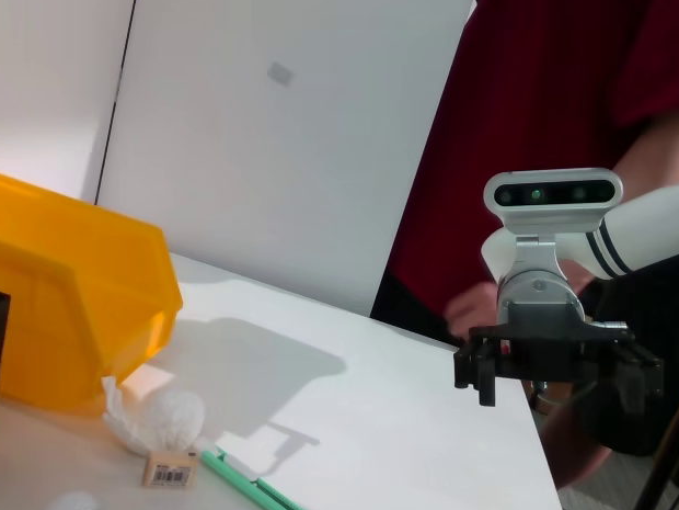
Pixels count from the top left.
how far between the paper ball at (157, 420) and the yellow trash can at (76, 313) about 3.8 in
how far between the green art knife at (251, 489) and the dark red shirt at (556, 138) about 22.4 in
how far between the small eraser at (170, 469) and the spot at (103, 190) about 22.5 in
how far between the spot at (223, 24) and the spot at (432, 358) about 19.2 in
how far between the spot at (266, 173) and the spot at (421, 18) about 10.8 in
how far between the spot at (529, 442) and the spot at (130, 229) about 17.2 in
